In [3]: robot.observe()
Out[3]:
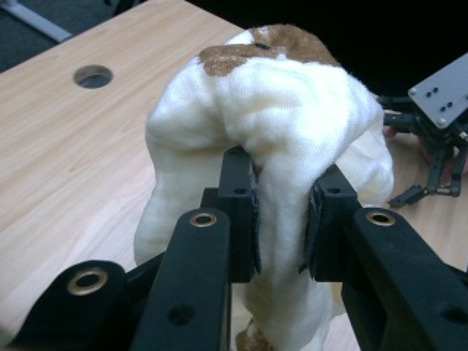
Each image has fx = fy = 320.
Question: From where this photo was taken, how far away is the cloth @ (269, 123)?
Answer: 3.7 in

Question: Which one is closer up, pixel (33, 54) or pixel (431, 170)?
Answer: pixel (431, 170)

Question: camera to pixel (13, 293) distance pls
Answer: 10.8 in

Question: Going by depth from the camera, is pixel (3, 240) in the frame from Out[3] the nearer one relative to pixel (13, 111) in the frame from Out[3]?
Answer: yes

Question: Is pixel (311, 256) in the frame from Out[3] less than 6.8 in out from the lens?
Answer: yes

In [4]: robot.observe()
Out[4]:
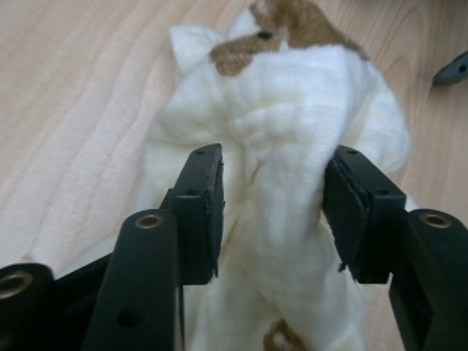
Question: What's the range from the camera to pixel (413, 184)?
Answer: 5.8 in

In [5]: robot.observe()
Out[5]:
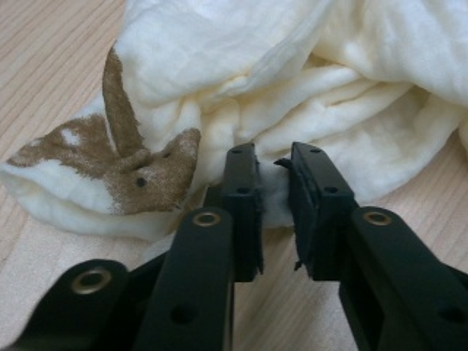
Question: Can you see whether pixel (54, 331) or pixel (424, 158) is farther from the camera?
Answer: pixel (424, 158)

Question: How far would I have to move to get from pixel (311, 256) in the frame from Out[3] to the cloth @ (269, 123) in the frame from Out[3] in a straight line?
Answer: 1.6 in

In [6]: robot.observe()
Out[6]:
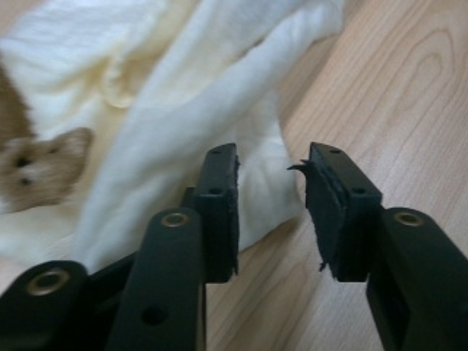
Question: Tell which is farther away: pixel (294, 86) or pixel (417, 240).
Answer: pixel (294, 86)

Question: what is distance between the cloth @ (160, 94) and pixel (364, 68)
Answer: 3.4 in

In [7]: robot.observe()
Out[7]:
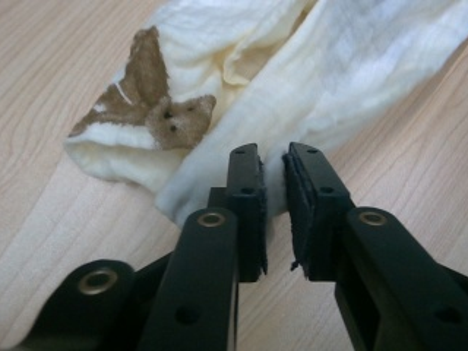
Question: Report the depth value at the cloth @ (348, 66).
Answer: 5.3 in

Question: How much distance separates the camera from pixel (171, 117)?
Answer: 5.3 in

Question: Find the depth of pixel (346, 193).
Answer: 3.1 in

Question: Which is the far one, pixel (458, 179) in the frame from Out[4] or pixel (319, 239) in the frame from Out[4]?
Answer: pixel (458, 179) in the frame from Out[4]

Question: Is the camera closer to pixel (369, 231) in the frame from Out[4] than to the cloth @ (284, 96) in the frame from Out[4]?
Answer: yes

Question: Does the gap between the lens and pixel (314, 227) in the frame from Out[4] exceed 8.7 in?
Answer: no

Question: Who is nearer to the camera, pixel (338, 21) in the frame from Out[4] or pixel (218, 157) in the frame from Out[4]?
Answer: pixel (218, 157) in the frame from Out[4]

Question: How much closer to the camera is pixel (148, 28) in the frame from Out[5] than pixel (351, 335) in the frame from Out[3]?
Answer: 7.2 in

